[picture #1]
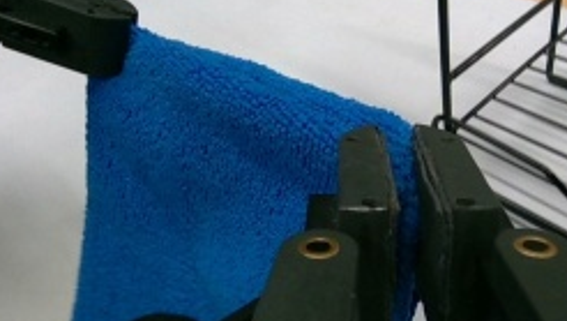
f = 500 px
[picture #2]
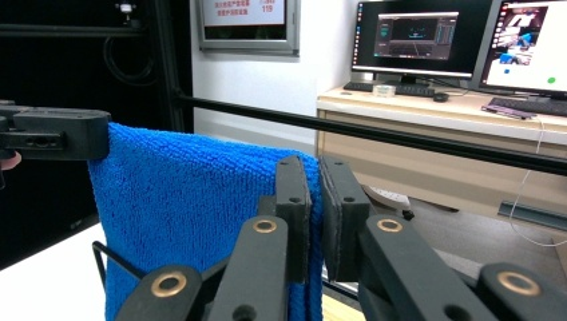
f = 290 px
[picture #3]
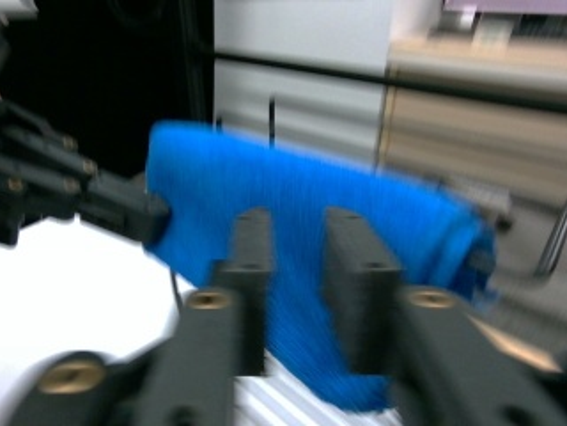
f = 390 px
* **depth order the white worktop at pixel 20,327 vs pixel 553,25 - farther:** pixel 553,25
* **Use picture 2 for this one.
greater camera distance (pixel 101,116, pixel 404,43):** pixel 404,43
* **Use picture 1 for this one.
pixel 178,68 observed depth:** 165 millimetres
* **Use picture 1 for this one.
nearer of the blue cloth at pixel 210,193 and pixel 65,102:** the blue cloth at pixel 210,193
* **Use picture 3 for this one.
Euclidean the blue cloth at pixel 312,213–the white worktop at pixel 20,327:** 444 millimetres
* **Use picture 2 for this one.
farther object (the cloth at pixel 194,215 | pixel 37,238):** pixel 37,238
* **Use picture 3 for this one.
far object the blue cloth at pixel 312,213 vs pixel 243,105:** pixel 243,105
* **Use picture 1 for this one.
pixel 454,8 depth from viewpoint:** 391 millimetres
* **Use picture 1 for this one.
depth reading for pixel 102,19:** 171 millimetres
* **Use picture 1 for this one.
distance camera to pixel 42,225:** 323 millimetres
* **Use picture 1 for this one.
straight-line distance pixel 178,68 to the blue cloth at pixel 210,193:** 42 millimetres
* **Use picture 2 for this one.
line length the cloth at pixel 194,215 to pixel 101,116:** 74 millimetres
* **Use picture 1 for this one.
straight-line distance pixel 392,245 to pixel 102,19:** 134 millimetres
